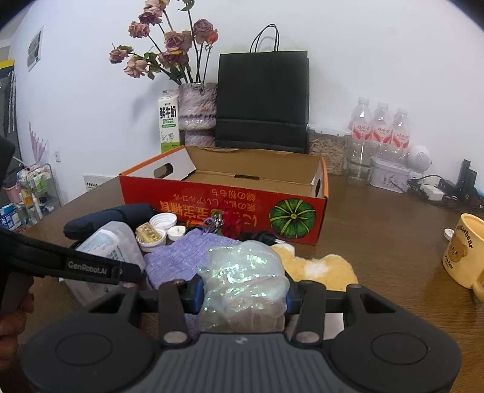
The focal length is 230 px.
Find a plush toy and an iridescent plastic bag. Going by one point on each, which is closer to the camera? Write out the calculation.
Plush toy: pixel (331, 271), depth ≈ 16.7 cm
Iridescent plastic bag: pixel (246, 284), depth ≈ 10.3 cm
Depths: 10.3 < 16.7
Closer: iridescent plastic bag
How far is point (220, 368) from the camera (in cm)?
4.4
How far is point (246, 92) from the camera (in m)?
0.537
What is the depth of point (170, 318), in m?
0.066
